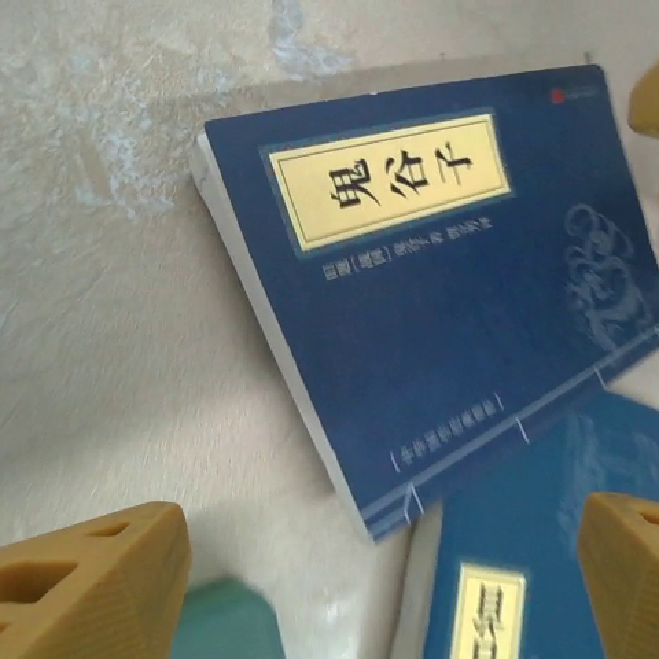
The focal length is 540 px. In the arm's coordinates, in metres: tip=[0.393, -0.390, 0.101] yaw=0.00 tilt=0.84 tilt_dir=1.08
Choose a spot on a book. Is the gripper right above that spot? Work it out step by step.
Book: at (463, 275)
Going straight down, the gripper lands at: (259, 504)
Error right in the picture ≈ 0.059 m
Error up in the picture ≈ 0.076 m
Picture right, in the arm's axes = (cos(yaw), sin(yaw)) = (cos(0.00), sin(0.00)) = (1.000, 0.000)
Picture up, in the arm's axes = (-sin(yaw), cos(yaw)) = (0.000, 1.000)
Move = error right × picture right + error up × picture up = 0.059 × (1.000, 0.000) + 0.076 × (0.000, 1.000) = (0.059, 0.076) m
New position = tip + move = (0.393, -0.390) + (0.059, 0.076) = (0.452, -0.314) m
Length of the move = √(0.059² + 0.076²) = 0.096 m
Lined up (within 0.02 m)? 0.096 ≥ 0.02, so no
